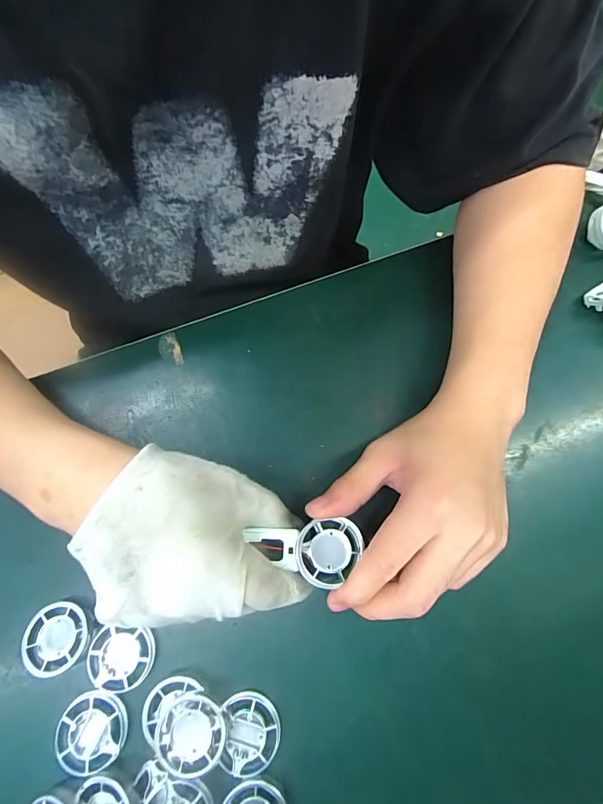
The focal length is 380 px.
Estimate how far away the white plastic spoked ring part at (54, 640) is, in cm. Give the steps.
Opposite edges: (54, 603), (54, 676)
Physical span ≈ 4.6 cm
Span in pixels = 676 - 603 = 73 px
Depth = focal length * physical span / span in pixels = 380 * 4.6 / 73 = 23.9 cm
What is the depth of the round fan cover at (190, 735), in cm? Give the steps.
Opposite edges: (190, 692), (190, 779)
Physical span ≈ 5.0 cm
Span in pixels = 779 - 692 = 87 px
Depth = focal length * physical span / span in pixels = 380 * 5.0 / 87 = 21.8 cm
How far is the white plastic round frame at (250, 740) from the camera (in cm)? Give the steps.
Opposite edges: (249, 690), (249, 778)
Physical span ≈ 5.2 cm
Span in pixels = 778 - 690 = 88 px
Depth = focal length * physical span / span in pixels = 380 * 5.2 / 88 = 22.5 cm
